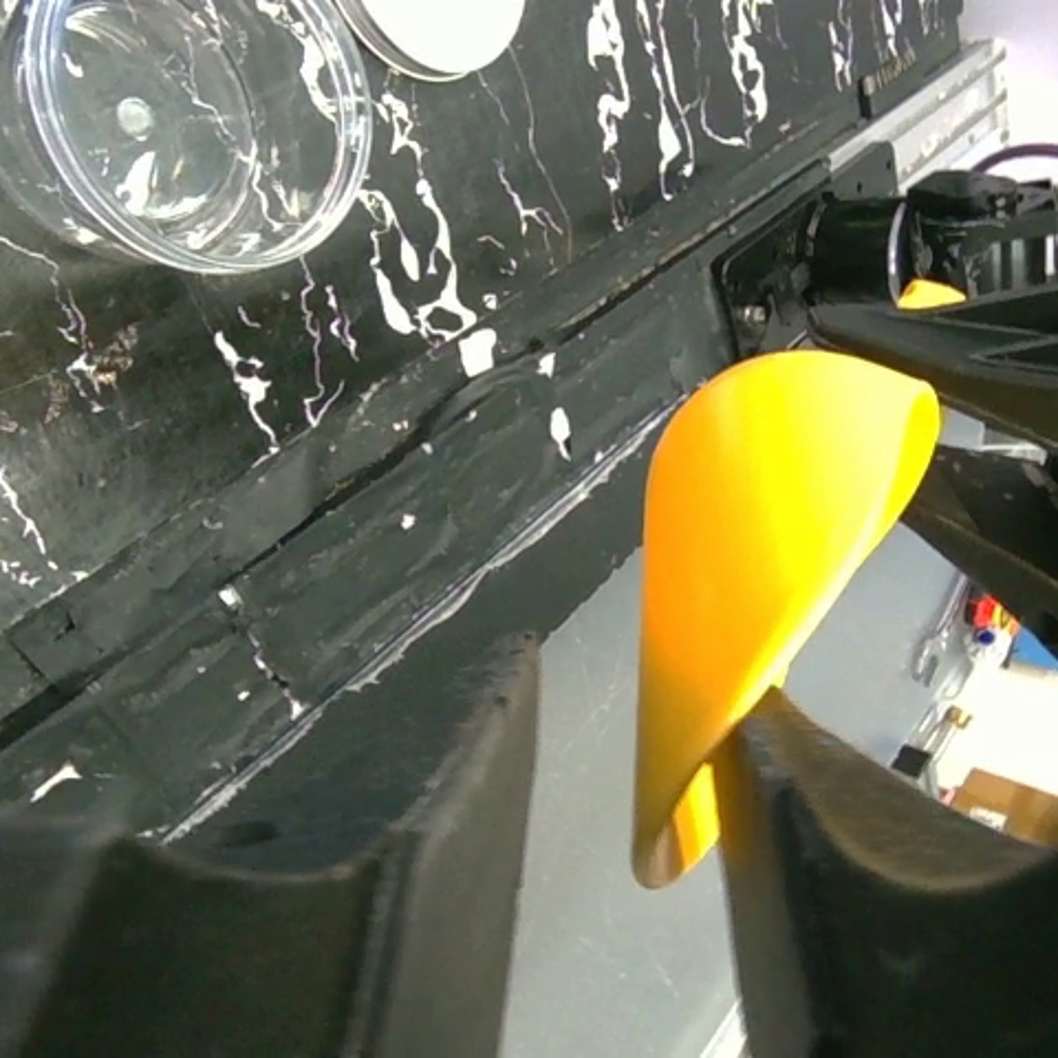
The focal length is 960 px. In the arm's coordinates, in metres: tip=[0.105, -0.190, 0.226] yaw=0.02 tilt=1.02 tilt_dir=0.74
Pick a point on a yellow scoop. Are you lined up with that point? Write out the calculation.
Yellow scoop: pixel (794, 450)
Where the gripper would land if it went straight down: (63, 469)
Error right in the picture ≈ 0.008 m
Error up in the picture ≈ 0.034 m
Picture right, in the arm's axes = (cos(yaw), sin(yaw)) = (cos(0.02), sin(0.02)) = (1.000, 0.020)
Picture up, in the arm's axes = (-sin(yaw), cos(yaw)) = (-0.020, 1.000)
Move = error right * picture right + error up * picture up = 0.008 * (1.000, 0.020) + 0.034 * (-0.020, 1.000) = (0.007, 0.034) m
Target = tip + move = (0.105, -0.190) + (0.007, 0.034) = (0.112, -0.156) m
Length of the move = sqrt(0.007^2 + 0.034^2) = 0.035 m
Lined up (within 0.02 m)? 0.035 >= 0.02, so no
